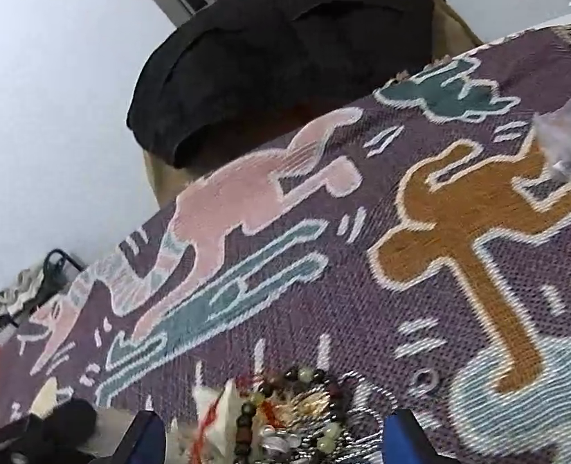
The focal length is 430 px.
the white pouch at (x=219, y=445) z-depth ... 19.0 centimetres.
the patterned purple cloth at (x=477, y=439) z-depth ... 14.7 centimetres.
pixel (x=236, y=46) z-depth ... 55.3 centimetres.
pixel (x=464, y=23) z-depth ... 51.0 centimetres.
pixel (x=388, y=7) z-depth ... 47.7 centimetres.
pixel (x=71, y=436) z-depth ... 14.1 centimetres.
